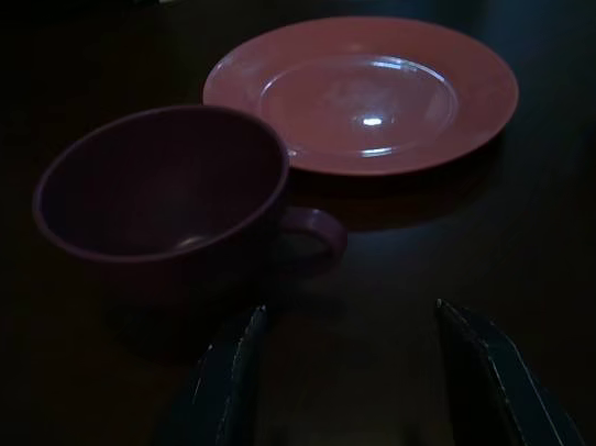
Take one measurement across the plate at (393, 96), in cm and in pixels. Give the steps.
Actual span ≈ 21.3 cm
Endpoints: (202, 96), (517, 96)
Apparent span = 517 - 202 = 315 px
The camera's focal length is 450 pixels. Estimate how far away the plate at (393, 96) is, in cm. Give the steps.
Distance from the camera = focal length · actual span / apparent span = 450 · 21.3 / 315 = 30.4 cm
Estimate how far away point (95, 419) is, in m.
0.179
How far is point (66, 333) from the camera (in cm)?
20.6
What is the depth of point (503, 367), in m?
0.077
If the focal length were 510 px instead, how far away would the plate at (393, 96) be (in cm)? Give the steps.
Distance from the camera = focal length · actual span / apparent span = 510 · 21.3 / 315 = 34.5 cm
